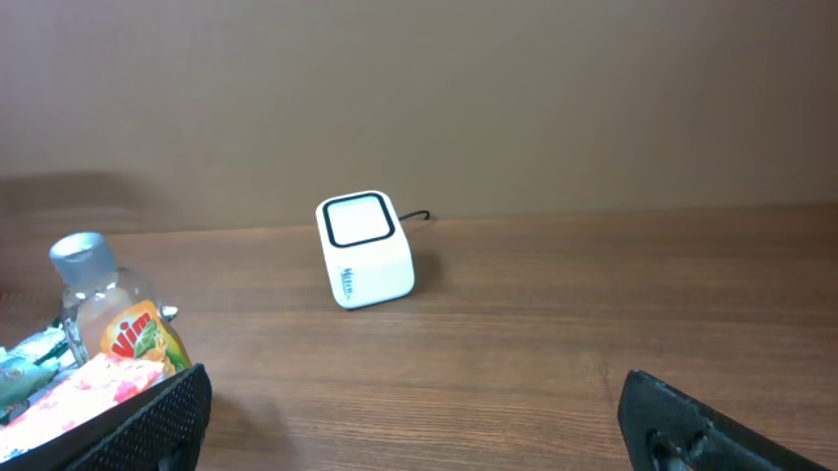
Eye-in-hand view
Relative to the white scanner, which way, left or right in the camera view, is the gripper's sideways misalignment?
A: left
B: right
B
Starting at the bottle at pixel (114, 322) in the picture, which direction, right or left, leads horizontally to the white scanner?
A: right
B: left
A
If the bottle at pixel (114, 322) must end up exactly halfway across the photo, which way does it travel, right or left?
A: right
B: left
A
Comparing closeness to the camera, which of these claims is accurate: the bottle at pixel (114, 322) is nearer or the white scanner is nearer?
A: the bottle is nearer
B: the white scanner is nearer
A
